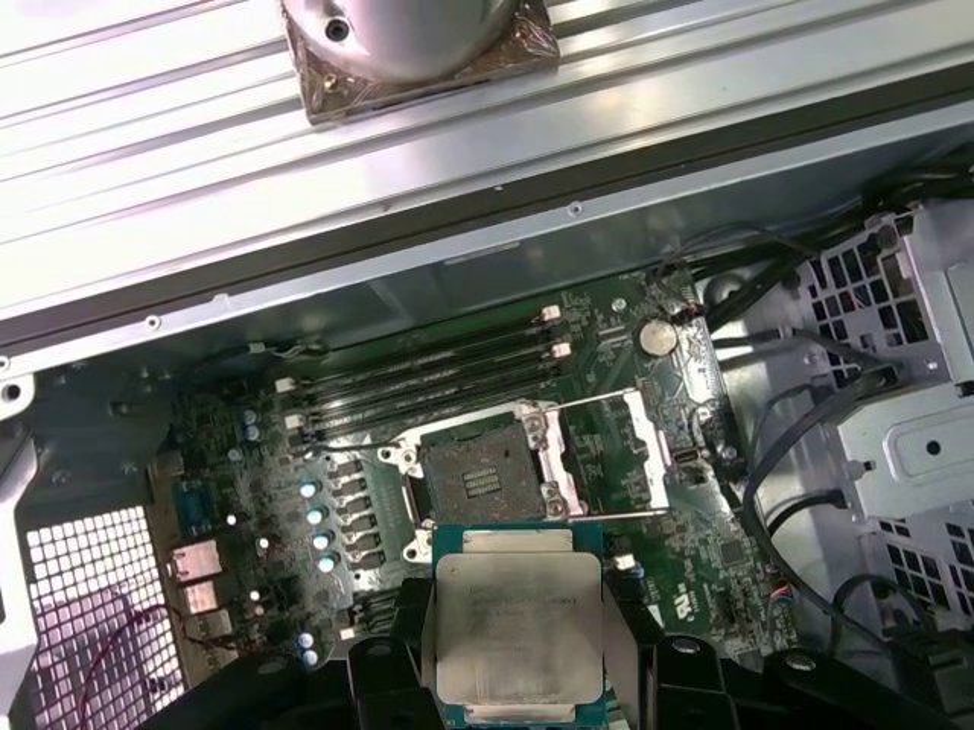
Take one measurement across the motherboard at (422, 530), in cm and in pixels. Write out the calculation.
Actual span ~ 30.5 cm
Opposite edges: (170, 587), (742, 459)
Span in pixels = sqrt((742 - 170)**2 + (587 - 459)**2) = 586 px
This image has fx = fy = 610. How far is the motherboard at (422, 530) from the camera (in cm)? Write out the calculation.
Distance = focal length * actual span / span in pixels = 610 * 30.5 / 586 = 31.7 cm
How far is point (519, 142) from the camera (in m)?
0.36
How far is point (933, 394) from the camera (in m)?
0.25
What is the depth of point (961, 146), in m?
0.25
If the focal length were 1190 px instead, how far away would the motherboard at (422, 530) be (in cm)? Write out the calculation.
Distance = focal length * actual span / span in pixels = 1190 * 30.5 / 586 = 61.9 cm
